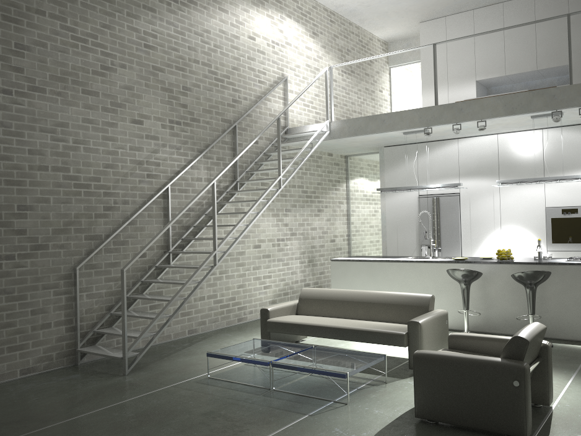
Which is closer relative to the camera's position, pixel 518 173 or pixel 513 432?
pixel 513 432

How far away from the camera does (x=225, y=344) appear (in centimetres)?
724

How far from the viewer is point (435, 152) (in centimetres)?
986

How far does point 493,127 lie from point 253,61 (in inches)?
160

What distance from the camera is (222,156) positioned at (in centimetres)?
851

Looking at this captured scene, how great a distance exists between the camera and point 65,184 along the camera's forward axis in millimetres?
6326

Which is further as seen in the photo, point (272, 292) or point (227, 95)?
point (272, 292)

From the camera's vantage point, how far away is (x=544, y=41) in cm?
1076

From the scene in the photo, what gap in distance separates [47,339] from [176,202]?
2.50 meters

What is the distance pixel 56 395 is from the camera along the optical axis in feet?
17.1

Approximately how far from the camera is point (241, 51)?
896 cm

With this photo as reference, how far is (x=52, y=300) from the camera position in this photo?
616cm

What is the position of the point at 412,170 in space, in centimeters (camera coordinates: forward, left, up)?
(1011, -225, 88)

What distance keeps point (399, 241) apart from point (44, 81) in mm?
6618

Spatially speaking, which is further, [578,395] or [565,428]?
[578,395]

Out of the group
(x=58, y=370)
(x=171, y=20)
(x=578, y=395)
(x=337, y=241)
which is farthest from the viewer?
(x=337, y=241)

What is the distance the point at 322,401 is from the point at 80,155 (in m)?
3.99

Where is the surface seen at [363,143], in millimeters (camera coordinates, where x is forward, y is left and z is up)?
(10063, -1335, 1358)

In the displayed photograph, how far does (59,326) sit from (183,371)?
1540 mm

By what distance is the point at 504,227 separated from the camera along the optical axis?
361 inches

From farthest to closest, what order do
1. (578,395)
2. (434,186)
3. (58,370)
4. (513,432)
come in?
(434,186), (58,370), (578,395), (513,432)

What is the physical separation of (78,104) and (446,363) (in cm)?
501

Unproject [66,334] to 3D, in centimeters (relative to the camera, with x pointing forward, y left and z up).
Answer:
(629, 256, -133)
